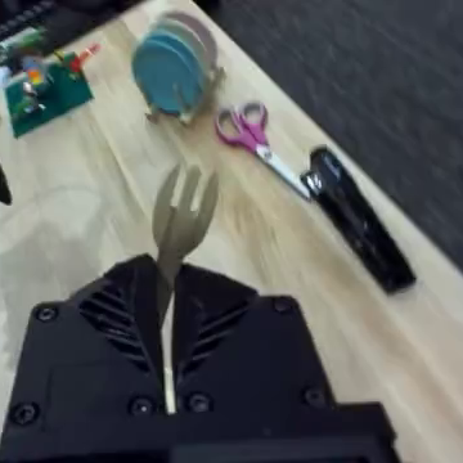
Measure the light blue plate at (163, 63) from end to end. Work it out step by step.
Real span ~ 11.2 cm
Edge pixels: (140, 45), (196, 101)
Apparent span = sqrt((196 - 140)**2 + (101 - 45)**2) = 79 px
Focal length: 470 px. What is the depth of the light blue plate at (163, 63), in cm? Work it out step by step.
Distance = focal length * real span / apparent span = 470 * 11.2 / 79 = 66.6 cm
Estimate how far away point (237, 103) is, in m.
0.713
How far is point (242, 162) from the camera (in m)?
0.651
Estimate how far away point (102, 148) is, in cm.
75.4
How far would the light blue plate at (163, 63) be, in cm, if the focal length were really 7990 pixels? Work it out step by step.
Distance = focal length * real span / apparent span = 7990 * 11.2 / 79 = 1132.8 cm
